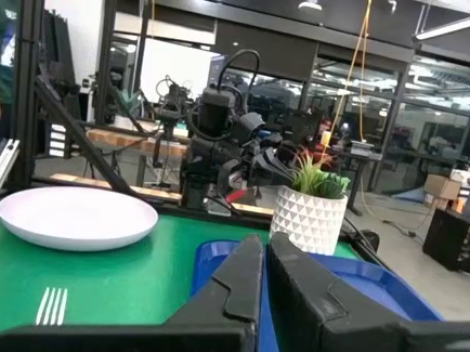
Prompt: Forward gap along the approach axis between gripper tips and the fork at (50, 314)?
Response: 20.1 cm.

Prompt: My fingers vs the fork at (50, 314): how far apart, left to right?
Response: Left: 20.7 cm.

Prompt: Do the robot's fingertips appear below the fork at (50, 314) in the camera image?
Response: No.

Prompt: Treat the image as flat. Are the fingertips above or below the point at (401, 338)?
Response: Above.

